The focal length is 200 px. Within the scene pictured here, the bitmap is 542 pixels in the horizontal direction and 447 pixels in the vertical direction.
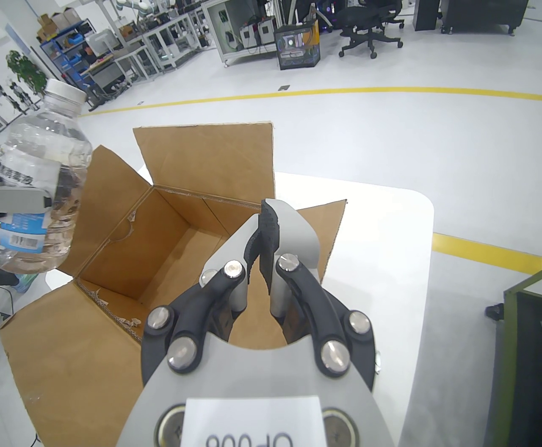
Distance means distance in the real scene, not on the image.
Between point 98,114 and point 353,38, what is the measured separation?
4398 millimetres

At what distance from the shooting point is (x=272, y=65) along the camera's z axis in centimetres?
267.9

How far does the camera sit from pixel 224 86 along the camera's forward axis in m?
2.71

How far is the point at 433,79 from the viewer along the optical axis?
1634 mm

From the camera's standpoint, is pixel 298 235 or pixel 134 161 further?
pixel 134 161

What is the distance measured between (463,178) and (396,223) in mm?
1106

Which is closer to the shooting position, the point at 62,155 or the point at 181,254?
the point at 62,155

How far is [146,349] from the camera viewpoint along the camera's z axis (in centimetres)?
6.5

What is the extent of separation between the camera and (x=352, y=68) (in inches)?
82.02

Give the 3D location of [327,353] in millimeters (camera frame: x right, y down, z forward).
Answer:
(20, 42, 61)

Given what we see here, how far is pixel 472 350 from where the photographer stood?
66.1 centimetres

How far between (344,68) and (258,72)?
114.5 cm

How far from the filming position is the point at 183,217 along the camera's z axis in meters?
0.53

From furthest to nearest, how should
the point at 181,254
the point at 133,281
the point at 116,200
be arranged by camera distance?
1. the point at 181,254
2. the point at 133,281
3. the point at 116,200

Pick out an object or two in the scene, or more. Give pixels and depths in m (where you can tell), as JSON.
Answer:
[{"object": "clear plastic bottle", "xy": [39, 181]}, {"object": "open cardboard box", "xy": [204, 156], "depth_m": 0.329}]

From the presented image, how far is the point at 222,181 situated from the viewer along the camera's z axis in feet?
1.10

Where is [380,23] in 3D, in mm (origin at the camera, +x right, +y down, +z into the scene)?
(1297, -2152, 2042)

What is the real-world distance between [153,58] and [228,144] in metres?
5.22
